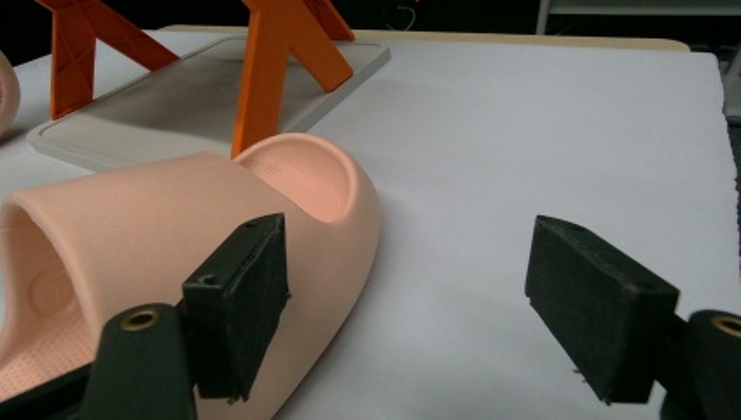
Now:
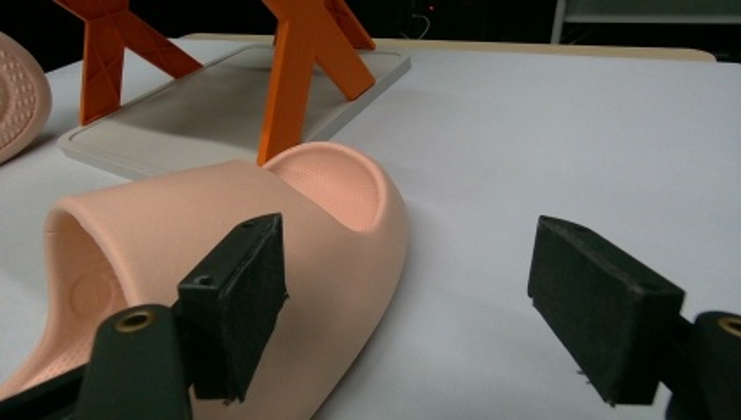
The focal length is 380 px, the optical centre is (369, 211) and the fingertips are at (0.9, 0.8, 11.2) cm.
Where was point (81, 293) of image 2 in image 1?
[40, 290]
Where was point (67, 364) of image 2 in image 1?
[29, 363]
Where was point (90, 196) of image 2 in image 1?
[42, 190]
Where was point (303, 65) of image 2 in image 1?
[277, 56]
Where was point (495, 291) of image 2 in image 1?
[472, 282]
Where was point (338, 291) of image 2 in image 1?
[306, 281]
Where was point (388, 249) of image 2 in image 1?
[359, 239]
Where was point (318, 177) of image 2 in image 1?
[290, 169]
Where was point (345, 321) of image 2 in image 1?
[314, 310]
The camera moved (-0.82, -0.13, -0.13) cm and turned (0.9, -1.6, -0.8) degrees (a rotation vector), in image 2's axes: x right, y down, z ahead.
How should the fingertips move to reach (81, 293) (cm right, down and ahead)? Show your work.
Same point in image 1: (40, 290)
Lens distortion: small
With the camera's turn undone = (40, 290) rotated by (-0.9, 1.6, 0.8) degrees = (56, 290)
Shift in x = 56 - 81 = -25 px
Pixels from centre = 56 - 369 = -313 px
Depth = (focal length * move right - pixels from centre * move ahead) / shift = (380 * (-0.82) - (-313) * (-0.13)) / (-25) = (-311.6 - 40.69) / (-25) = -352.29 / (-25) = 14.1 cm
Right of the camera = (x - centre x) * depth / focal length = (81 - 369) * 14.1 / 380 = -10.7 cm
Down from the camera = (y - centre y) * depth / focal length = (293 - 211) * 14.1 / 380 = 3.0 cm
Offset = (right, down, depth) - fingertips = (-10.7, 3.0, 14.1) - (0.9, 0.8, 11.2) = (-11.6, 2.2, 2.9) cm
Would the fingertips close on that exact spot? no
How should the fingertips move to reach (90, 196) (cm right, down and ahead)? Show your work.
Same point in image 1: (42, 190)
Lens distortion: small
With the camera's turn undone = (42, 190) rotated by (-0.9, 1.6, 0.8) degrees = (61, 192)
Shift in x = 61 - 90 = -29 px
Pixels from centre = 61 - 369 = -308 px
Depth = (focal length * move right - pixels from centre * move ahead) / shift = (380 * (-0.82) - (-308) * (-0.13)) / (-29) = (-311.6 - 40.04) / (-29) = -351.64 / (-29) = 12.1 cm
Right of the camera = (x - centre x) * depth / focal length = (90 - 369) * 12.1 / 380 = -8.9 cm
Down from the camera = (y - centre y) * depth / focal length = (196 - 211) * 12.1 / 380 = -0.5 cm
Offset = (right, down, depth) - fingertips = (-8.9, -0.5, 12.1) - (0.9, 0.8, 11.2) = (-9.8, -1.3, 0.9) cm
Would the fingertips close on that exact spot? no
